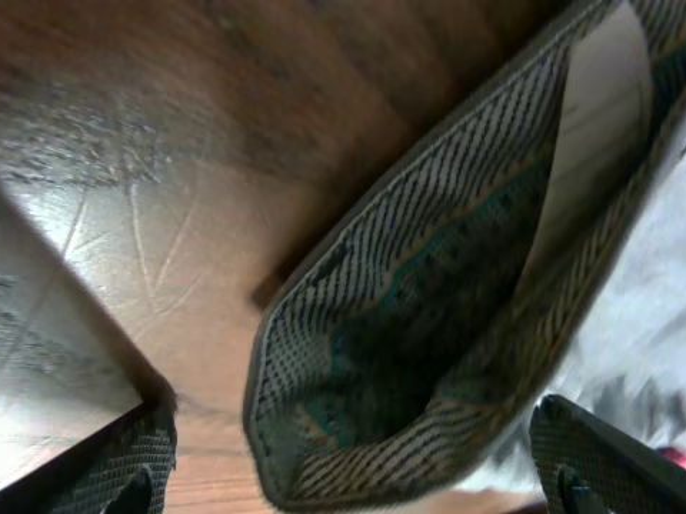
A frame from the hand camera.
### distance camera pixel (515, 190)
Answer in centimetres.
Pixel (515, 190) sits about 8.9 centimetres away.

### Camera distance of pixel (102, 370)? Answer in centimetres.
Maybe 8.4 centimetres.

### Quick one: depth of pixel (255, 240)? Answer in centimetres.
Somewhere near 8.0 centimetres.

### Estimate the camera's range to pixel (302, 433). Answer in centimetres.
Maybe 9.0 centimetres.

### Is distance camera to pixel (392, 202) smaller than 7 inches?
Yes.

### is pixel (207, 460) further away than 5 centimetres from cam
Yes.

